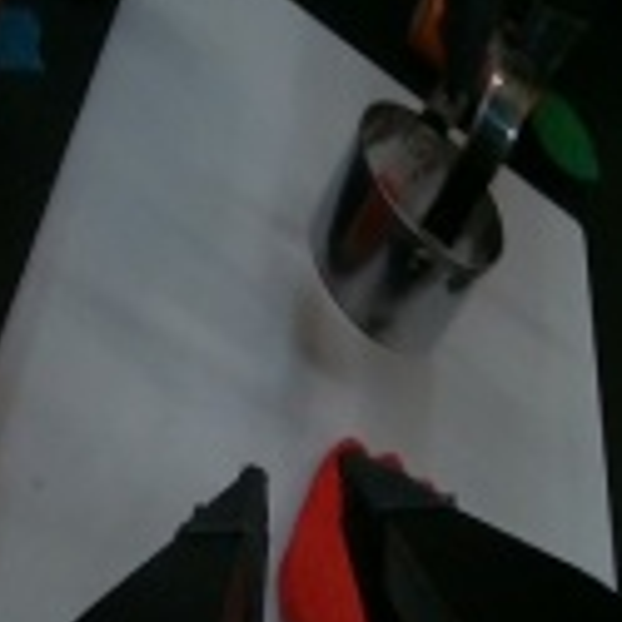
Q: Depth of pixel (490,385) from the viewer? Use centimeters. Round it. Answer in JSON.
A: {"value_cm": 36}
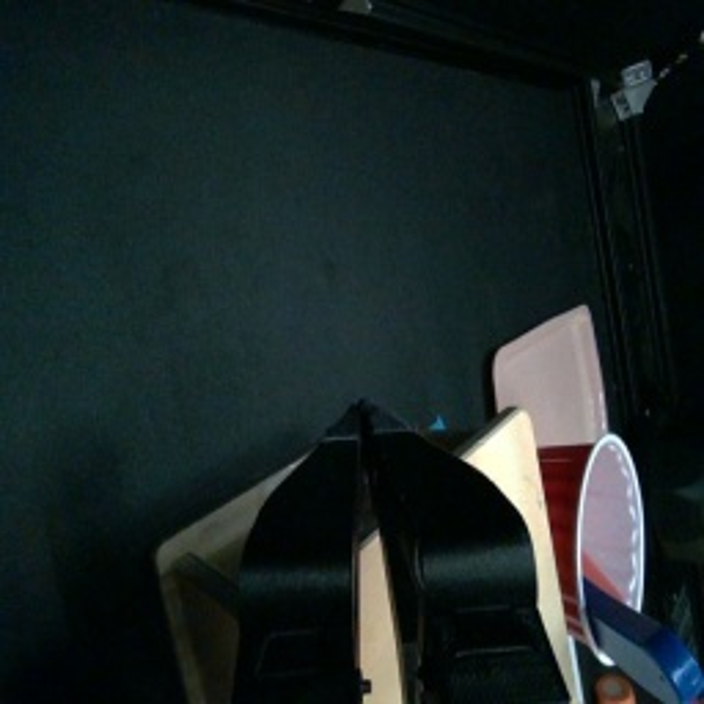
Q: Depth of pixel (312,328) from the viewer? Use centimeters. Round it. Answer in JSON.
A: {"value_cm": 26}
